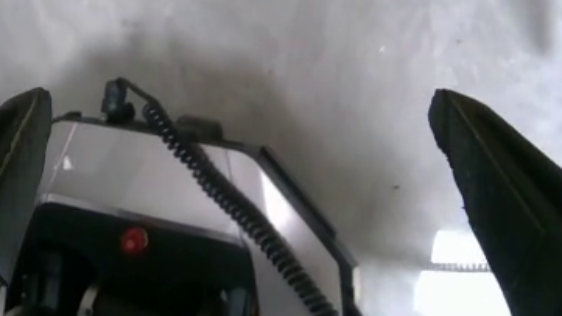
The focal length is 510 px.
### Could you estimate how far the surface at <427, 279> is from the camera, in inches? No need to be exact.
approx. 30 in

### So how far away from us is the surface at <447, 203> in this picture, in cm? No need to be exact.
approx. 73 cm

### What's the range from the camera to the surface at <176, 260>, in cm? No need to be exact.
approx. 56 cm

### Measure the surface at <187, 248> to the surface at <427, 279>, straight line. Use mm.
approx. 366 mm

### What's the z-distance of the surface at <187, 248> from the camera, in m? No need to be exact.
approx. 0.56 m

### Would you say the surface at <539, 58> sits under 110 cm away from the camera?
yes

